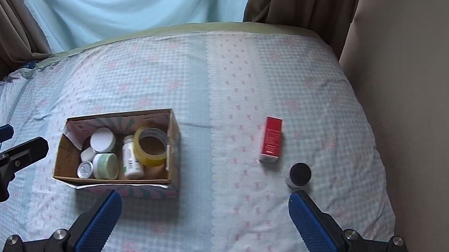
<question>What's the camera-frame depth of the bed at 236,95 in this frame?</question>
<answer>54.2 cm</answer>
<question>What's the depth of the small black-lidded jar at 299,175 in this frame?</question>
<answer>39.2 cm</answer>
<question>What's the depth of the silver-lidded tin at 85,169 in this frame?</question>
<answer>43.5 cm</answer>
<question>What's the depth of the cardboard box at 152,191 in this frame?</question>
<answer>39.3 cm</answer>
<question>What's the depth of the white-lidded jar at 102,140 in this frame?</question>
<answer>45.5 cm</answer>
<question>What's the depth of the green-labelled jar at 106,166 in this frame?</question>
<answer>41.3 cm</answer>
